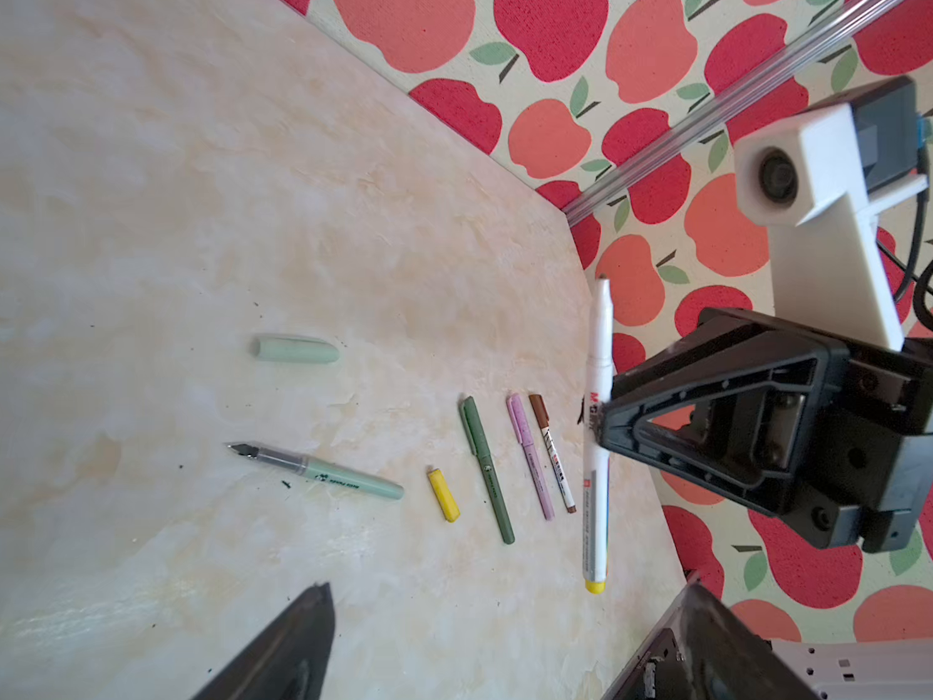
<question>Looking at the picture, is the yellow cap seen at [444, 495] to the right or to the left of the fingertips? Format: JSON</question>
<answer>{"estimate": "left"}</answer>
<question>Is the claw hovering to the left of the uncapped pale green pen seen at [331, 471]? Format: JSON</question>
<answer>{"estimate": false}</answer>
